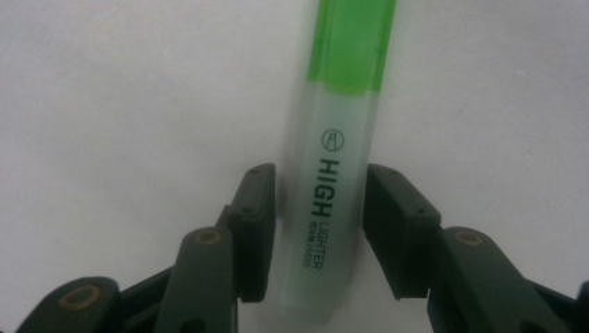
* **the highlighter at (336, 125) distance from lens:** 0.088 m
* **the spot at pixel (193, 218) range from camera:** 0.123 m
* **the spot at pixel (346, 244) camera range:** 0.093 m
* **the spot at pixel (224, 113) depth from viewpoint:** 0.116 m
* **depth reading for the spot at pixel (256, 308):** 0.124 m
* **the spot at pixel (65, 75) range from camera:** 0.113 m
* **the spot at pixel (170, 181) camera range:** 0.120 m
